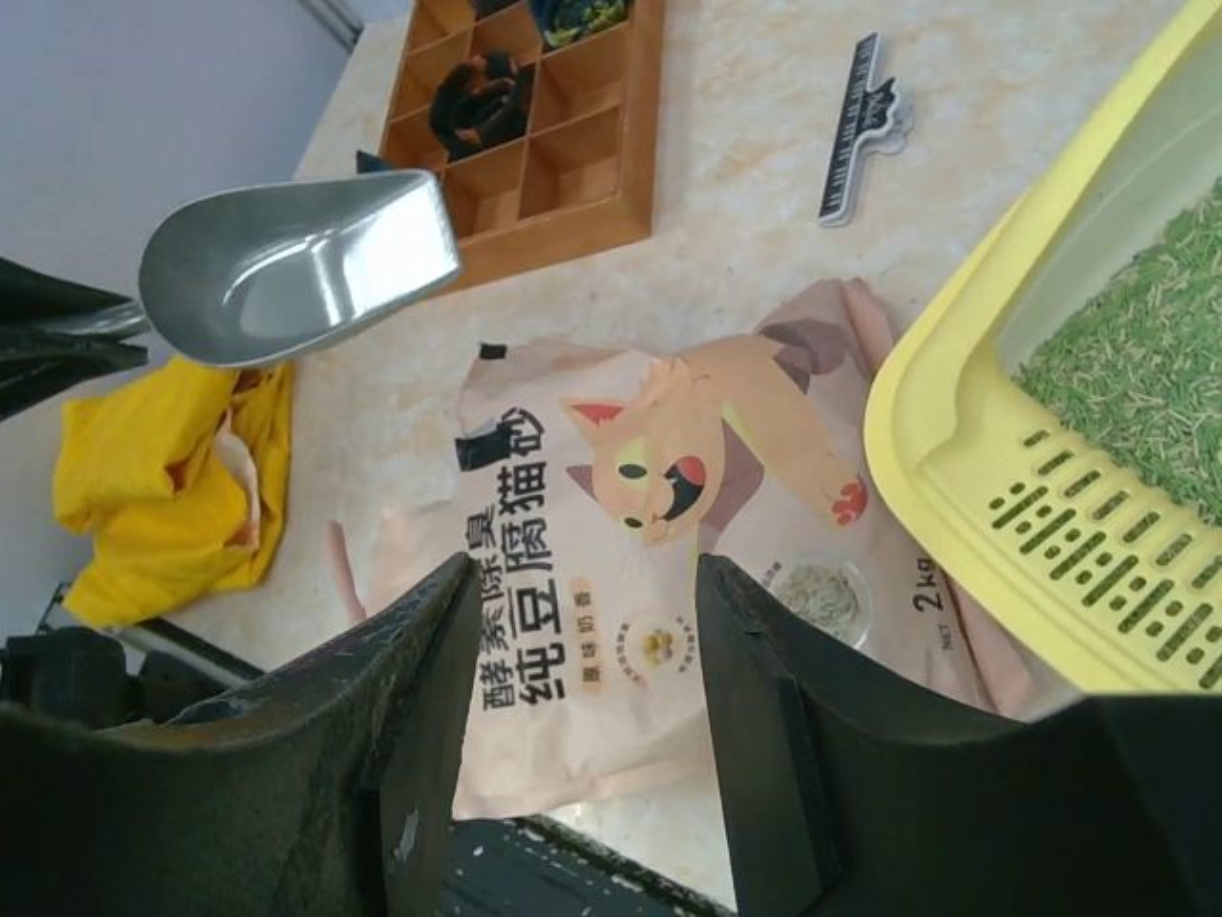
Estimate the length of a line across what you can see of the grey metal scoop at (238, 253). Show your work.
Actual size: about 8.1 cm
Endpoints: (222, 193), (268, 362)
Apparent size = sqrt((268 - 222)^2 + (362 - 193)^2) = 175 px
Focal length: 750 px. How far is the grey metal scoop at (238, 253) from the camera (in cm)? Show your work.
Distance from the camera = focal length * actual size / apparent size = 750 * 8.1 / 175 = 34.7 cm
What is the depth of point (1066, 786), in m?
0.039
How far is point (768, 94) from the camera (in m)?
0.541
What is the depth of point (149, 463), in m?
0.592
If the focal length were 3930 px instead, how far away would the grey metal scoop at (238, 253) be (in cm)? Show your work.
Distance from the camera = focal length * actual size / apparent size = 3930 * 8.1 / 175 = 181.9 cm
